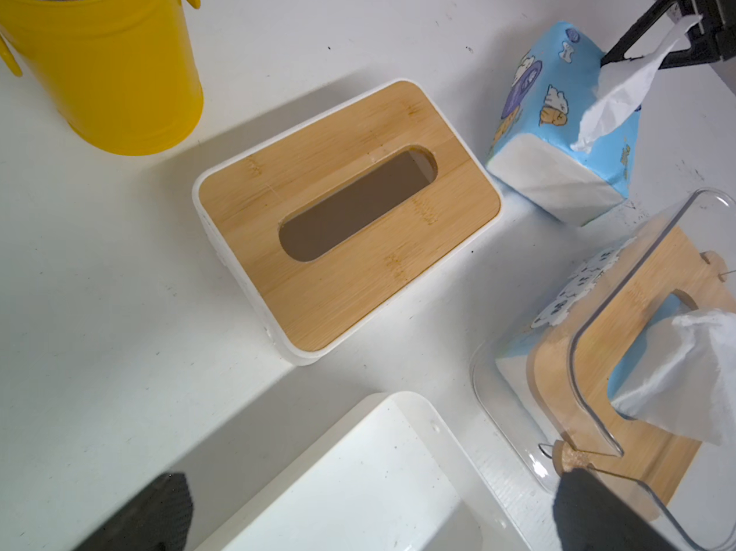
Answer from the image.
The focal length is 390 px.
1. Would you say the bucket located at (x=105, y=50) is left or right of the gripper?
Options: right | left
left
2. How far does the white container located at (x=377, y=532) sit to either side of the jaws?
right by 1 millimetre
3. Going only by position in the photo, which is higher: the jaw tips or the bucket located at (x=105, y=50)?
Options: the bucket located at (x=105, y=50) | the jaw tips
the bucket located at (x=105, y=50)
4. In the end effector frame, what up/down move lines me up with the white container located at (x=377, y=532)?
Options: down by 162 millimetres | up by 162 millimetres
down by 162 millimetres
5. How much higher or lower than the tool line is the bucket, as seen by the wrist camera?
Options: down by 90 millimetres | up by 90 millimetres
up by 90 millimetres
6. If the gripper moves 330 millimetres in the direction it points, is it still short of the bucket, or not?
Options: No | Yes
No
